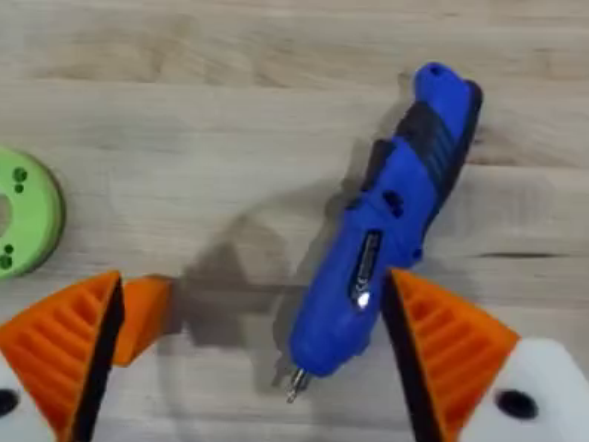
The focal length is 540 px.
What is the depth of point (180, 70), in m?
0.362
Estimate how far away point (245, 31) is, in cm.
36.0
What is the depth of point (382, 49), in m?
0.357
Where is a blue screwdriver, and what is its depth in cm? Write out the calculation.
Location: (417, 160)
Opposite edges: (316, 376), (455, 74)
Size in pixels = √((455 − 316)² + (376 − 74)²) = 332 px
Real size ≈ 19.8 cm
Distance from the camera = focal length × real size ÷ size in pixels = 540 × 19.8 ÷ 332 = 32.2 cm
